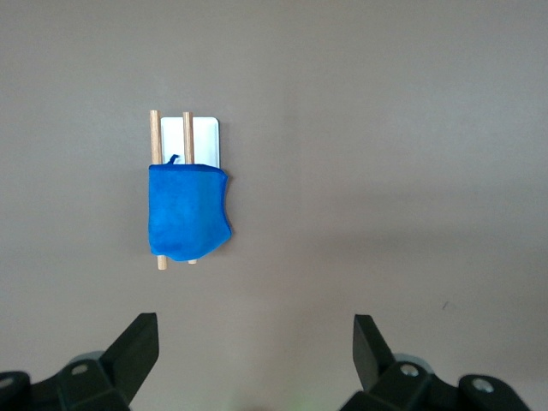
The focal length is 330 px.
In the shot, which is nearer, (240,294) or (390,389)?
(390,389)

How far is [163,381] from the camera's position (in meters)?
0.686

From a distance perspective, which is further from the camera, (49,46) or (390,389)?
(49,46)

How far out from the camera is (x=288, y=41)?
587 mm

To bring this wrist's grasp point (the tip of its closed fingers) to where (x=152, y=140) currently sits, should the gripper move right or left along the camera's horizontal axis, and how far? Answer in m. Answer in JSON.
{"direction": "left", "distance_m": 0.171}

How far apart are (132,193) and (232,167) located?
0.648 feet

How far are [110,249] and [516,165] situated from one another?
0.795 m

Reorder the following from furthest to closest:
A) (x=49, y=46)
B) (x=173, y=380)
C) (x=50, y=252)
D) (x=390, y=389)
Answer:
(x=173, y=380) > (x=50, y=252) > (x=49, y=46) > (x=390, y=389)

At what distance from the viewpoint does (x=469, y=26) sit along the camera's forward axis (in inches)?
23.00

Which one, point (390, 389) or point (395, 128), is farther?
point (395, 128)

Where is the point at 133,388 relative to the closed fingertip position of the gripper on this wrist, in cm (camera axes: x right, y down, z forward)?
(-4.4, 0.5, -4.0)

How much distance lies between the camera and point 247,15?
0.580 meters

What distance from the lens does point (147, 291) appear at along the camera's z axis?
0.657 metres

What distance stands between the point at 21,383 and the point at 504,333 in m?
0.817

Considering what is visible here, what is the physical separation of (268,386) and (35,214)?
57.6cm

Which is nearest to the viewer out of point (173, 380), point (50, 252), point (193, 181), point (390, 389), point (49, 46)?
point (390, 389)

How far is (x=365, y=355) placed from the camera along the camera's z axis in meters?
0.132

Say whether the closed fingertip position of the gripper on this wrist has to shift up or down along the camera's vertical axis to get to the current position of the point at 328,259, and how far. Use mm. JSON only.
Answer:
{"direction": "down", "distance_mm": 35}

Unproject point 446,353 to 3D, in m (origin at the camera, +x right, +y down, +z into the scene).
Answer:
(0.351, 0.298, 0.680)

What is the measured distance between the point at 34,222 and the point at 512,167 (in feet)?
3.015

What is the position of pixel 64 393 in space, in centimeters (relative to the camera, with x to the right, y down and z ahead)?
(-6.3, 5.5, 9.8)

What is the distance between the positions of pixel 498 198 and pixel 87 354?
86.5cm

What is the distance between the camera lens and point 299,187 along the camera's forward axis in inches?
24.68

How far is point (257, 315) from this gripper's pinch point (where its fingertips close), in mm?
524

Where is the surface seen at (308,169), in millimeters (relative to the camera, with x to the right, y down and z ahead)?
(60, -75, 622)

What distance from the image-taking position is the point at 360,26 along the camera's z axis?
0.583 metres

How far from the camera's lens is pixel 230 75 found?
1.953 ft
